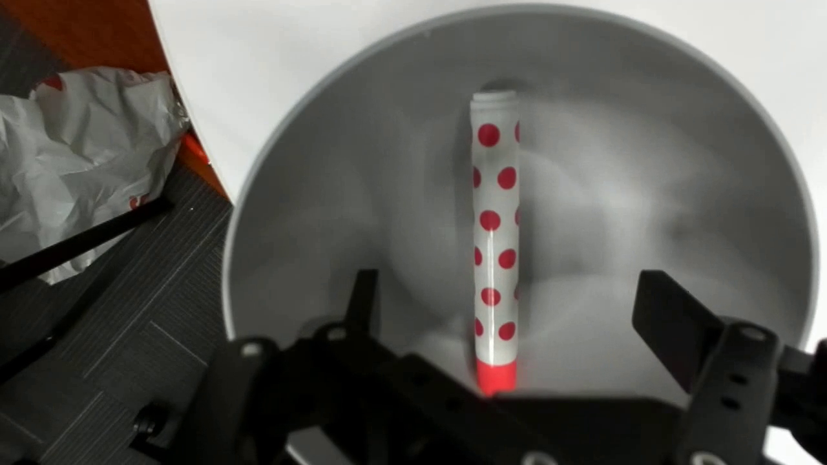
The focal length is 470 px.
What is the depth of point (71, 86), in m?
0.731
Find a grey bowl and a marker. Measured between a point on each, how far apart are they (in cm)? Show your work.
Grey bowl: at (303, 194), depth: about 14.4 cm
Marker: at (495, 239), depth: about 18.1 cm
Gap in the image plane: about 6.6 cm
Depth gap = 18.1 - 14.4 = 3.7 cm
Distance = sqrt(gap in the image plane^2 + depth gap^2) = sqrt(6.6^2 + 3.7^2) = 7.6 cm
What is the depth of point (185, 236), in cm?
99.3
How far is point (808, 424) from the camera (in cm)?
11.3
